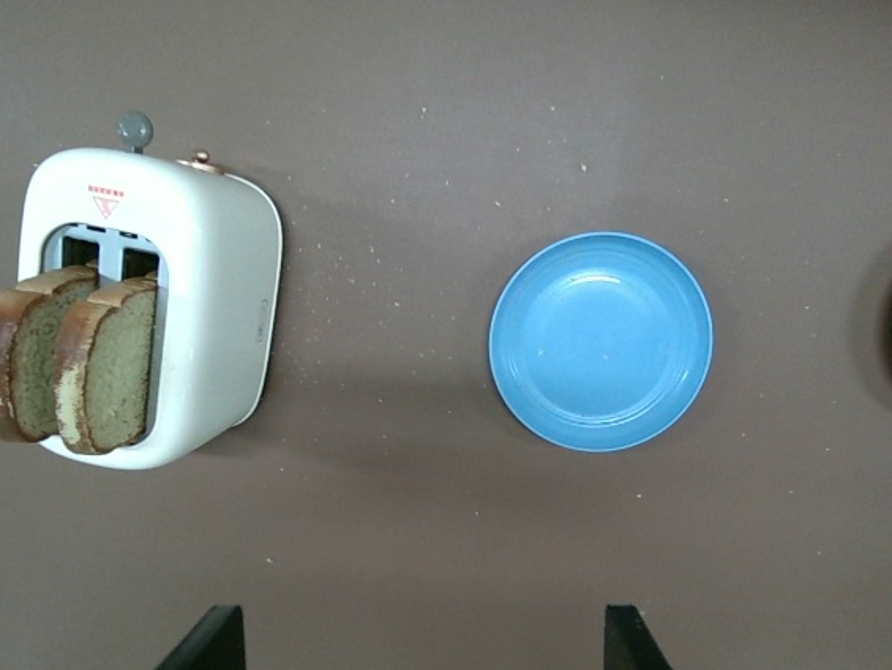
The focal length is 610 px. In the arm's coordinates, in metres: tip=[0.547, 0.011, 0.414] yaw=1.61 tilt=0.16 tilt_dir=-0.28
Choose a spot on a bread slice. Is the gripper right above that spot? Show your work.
Bread slice: pixel (14, 348)
Spot straight below the gripper: (475, 346)
Offset right in the picture: about -0.260 m
Offset up in the picture: about 0.042 m
Picture right, in the arm's axes = (cos(yaw), sin(yaw)) = (cos(1.61), sin(1.61)) = (-0.039, 0.999)
Picture up, in the arm's axes = (-sin(yaw), cos(yaw)) = (-0.999, -0.039)
Move = offset right * picture right + offset up * picture up = -0.260 * (-0.039, 0.999) + 0.042 * (-0.999, -0.039) = (-0.032, -0.261) m
Target = tip + move = (0.547, 0.011) + (-0.032, -0.261) = (0.515, -0.250) m
Length of the move = sqrt((-0.032)^2 + (-0.261)^2) = 0.263 m
Lined up (within 0.02 m)? 0.263 >= 0.02, so no
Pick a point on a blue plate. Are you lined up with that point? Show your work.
Blue plate: pixel (602, 324)
Spot straight below the gripper: (475, 346)
Offset right in the picture: about 0.117 m
Offset up in the picture: about 0.020 m
Picture right, in the arm's axes = (cos(yaw), sin(yaw)) = (cos(1.61), sin(1.61)) = (-0.039, 0.999)
Picture up, in the arm's axes = (-sin(yaw), cos(yaw)) = (-0.999, -0.039)
Move = offset right * picture right + offset up * picture up = 0.117 * (-0.039, 0.999) + 0.020 * (-0.999, -0.039) = (-0.025, 0.116) m
Target = tip + move = (0.547, 0.011) + (-0.025, 0.116) = (0.522, 0.127) m
Length of the move = sqrt((-0.025)^2 + 0.116^2) = 0.119 m
Lined up (within 0.02 m)? 0.119 >= 0.02, so no
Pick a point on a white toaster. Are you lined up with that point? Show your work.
White toaster: pixel (134, 212)
Spot straight below the gripper: (475, 346)
Offset right in the picture: about -0.217 m
Offset up in the picture: about 0.121 m
Picture right, in the arm's axes = (cos(yaw), sin(yaw)) = (cos(1.61), sin(1.61)) = (-0.039, 0.999)
Picture up, in the arm's axes = (-sin(yaw), cos(yaw)) = (-0.999, -0.039)
Move = offset right * picture right + offset up * picture up = -0.217 * (-0.039, 0.999) + 0.121 * (-0.999, -0.039) = (-0.112, -0.222) m
Target = tip + move = (0.547, 0.011) + (-0.112, -0.222) = (0.435, -0.211) m
Length of the move = sqrt((-0.112)^2 + (-0.222)^2) = 0.249 m
Lined up (within 0.02 m)? 0.249 >= 0.02, so no
